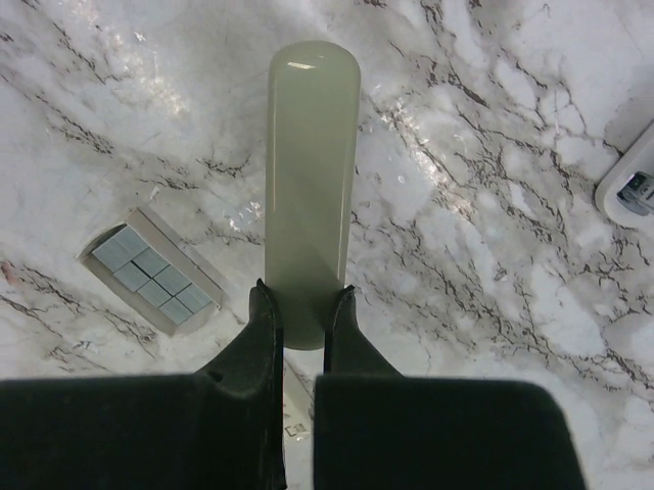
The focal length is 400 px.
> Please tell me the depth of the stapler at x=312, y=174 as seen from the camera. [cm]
about 12.1 centimetres
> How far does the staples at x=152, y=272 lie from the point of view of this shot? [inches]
about 7.0 inches
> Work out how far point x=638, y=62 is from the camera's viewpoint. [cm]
about 15.4 centimetres
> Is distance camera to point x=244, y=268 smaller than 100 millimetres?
no
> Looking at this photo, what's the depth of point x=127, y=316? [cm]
about 19.6 centimetres
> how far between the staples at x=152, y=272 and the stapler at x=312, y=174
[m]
about 0.098 metres
